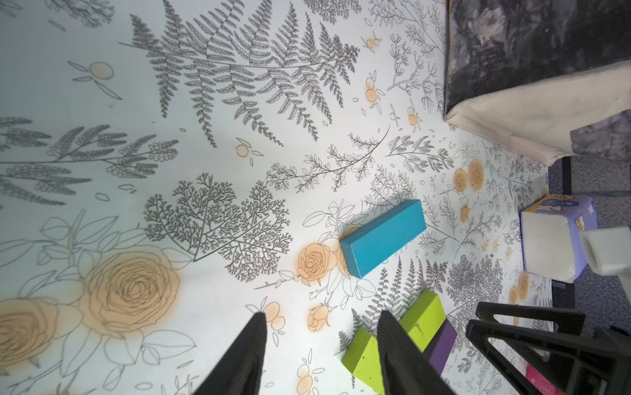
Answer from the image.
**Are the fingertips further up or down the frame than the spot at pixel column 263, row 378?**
In the frame, the fingertips appear further up.

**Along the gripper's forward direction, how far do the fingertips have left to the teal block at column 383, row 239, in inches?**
The teal block at column 383, row 239 is 3.4 in ahead.

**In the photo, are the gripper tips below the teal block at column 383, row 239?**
Yes.

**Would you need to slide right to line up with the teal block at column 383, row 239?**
yes

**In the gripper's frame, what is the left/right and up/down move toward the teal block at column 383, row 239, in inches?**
Shift 2.1 in right and 1.0 in down.

